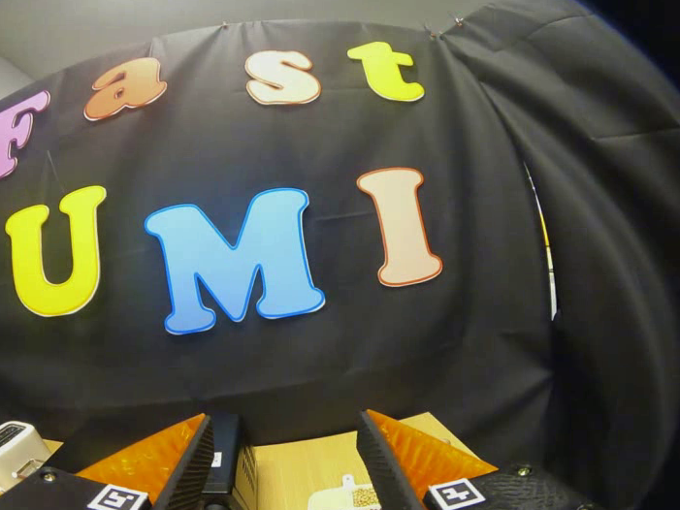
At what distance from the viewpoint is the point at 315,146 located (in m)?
0.661

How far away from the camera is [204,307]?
1.874 feet

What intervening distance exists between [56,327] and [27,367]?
18.4 cm

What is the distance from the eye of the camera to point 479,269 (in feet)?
2.365

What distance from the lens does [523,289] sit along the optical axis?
699 millimetres

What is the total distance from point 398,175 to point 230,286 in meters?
0.471

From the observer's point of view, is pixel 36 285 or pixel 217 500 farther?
pixel 36 285

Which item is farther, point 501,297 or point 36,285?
point 501,297

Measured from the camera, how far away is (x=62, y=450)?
0.854ft

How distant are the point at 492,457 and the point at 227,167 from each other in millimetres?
1081

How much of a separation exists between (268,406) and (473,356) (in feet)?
1.704

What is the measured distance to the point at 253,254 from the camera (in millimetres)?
607

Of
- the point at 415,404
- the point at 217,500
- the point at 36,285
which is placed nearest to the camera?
the point at 217,500

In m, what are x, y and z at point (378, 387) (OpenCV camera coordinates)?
(0.102, 0.342, 0.660)

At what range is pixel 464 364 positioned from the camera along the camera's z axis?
70.1cm

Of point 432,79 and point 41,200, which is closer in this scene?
point 41,200

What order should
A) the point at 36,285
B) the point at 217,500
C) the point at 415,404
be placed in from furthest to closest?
the point at 415,404 > the point at 36,285 > the point at 217,500

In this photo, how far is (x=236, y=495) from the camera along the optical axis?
0.269m

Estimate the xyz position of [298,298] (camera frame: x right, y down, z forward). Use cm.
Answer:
(-8.4, 10.0, 62.6)

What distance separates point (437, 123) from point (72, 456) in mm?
1148

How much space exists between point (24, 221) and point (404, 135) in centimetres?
96.6

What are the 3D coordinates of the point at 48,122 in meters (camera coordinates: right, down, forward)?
(-0.716, -0.445, 0.468)

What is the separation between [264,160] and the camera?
24.69 inches
